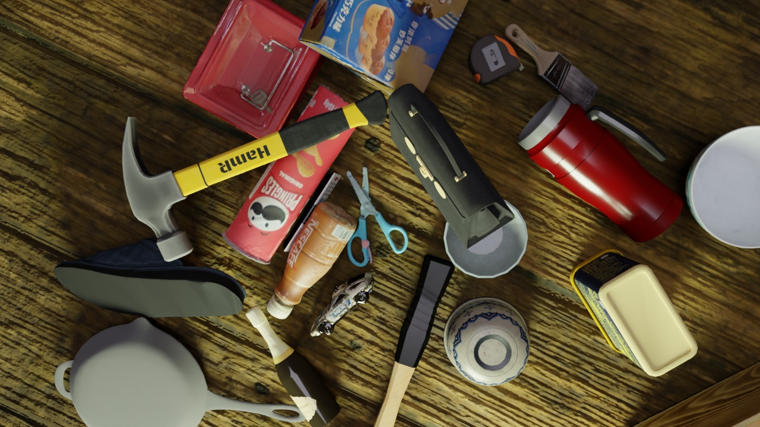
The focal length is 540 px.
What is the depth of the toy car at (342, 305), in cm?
72.6
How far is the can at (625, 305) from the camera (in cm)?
68.0
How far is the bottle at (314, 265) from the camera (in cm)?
72.0
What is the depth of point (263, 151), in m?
0.628
